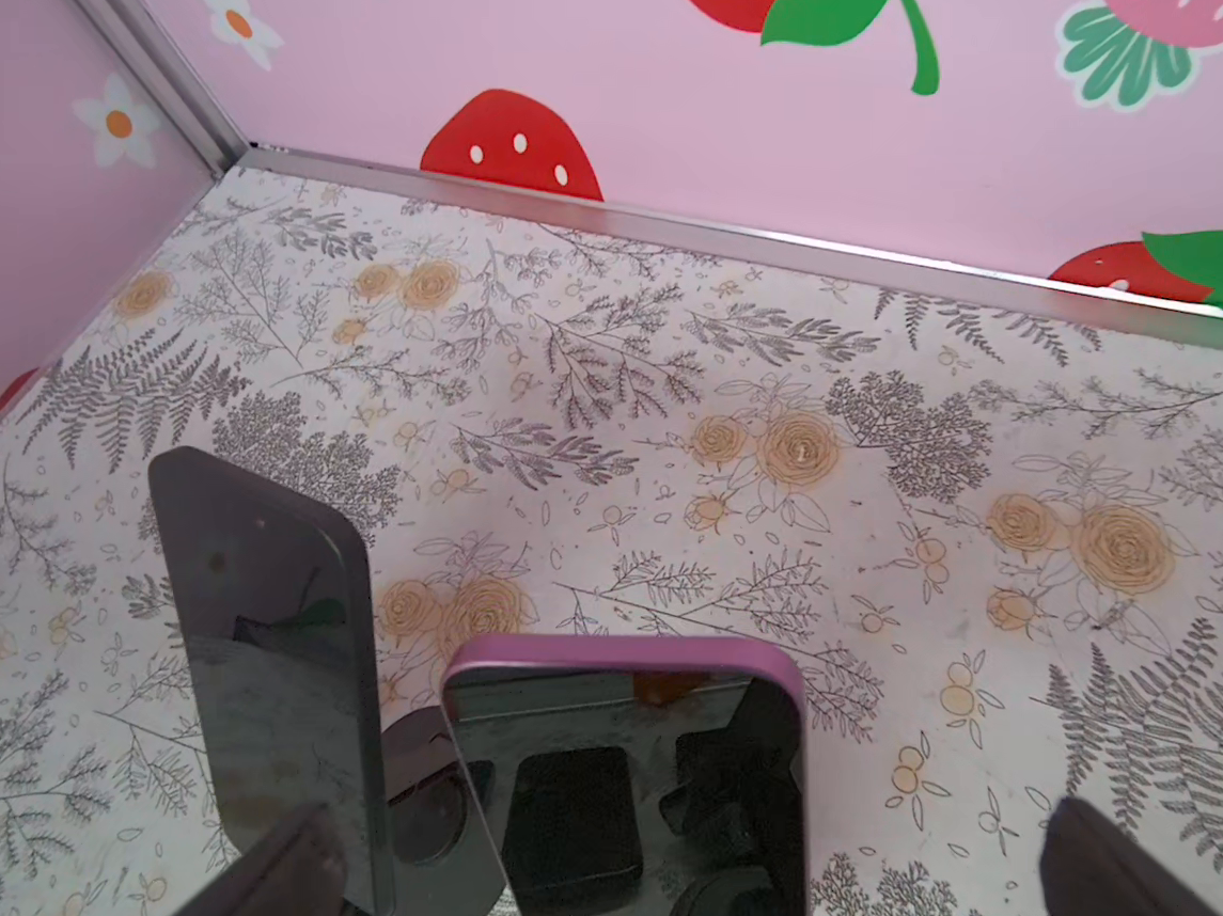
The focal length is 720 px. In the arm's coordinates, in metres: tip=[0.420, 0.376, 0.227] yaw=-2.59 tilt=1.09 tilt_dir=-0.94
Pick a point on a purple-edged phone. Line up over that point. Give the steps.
Purple-edged phone: at (621, 879)
Spot straight below the gripper: (733, 899)
Error right in the image ≈ -0.026 m
Error up in the image ≈ 0.004 m
Image right, in the arm's axes = (cos(yaw), sin(yaw)) = (cos(-2.59), sin(-2.59)) = (-0.852, -0.524)
Image up, in the arm's axes = (-sin(yaw), cos(yaw)) = (0.524, -0.852)
Move = error right × image right + error up × image up = -0.026 × (-0.852, -0.524) + 0.004 × (0.524, -0.852) = (0.024, 0.010) m
Target = tip + move = (0.420, 0.376) + (0.024, 0.010) = (0.444, 0.386) m
Distance to move = √(0.024² + 0.010²) = 0.026 m
Lined up to begin with (within 0.02 m)? 0.026 ≥ 0.02, so no
